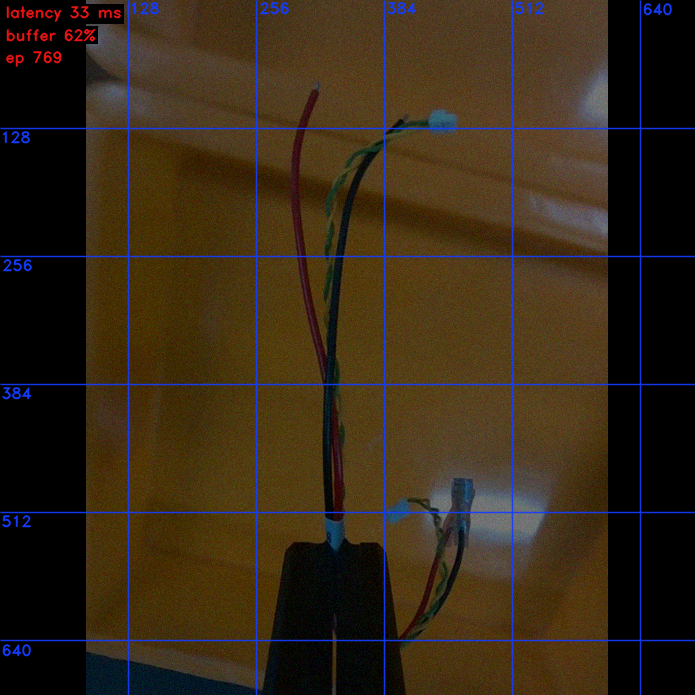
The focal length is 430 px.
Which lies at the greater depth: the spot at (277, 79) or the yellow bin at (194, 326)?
yellow bin at (194, 326)
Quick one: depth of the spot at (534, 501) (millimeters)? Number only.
279
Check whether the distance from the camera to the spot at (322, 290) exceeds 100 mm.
Yes
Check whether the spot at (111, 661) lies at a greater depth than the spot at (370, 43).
Yes
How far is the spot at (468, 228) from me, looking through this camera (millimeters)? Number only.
221
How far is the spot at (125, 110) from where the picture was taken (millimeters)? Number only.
151
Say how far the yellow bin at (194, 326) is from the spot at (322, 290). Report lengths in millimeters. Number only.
78
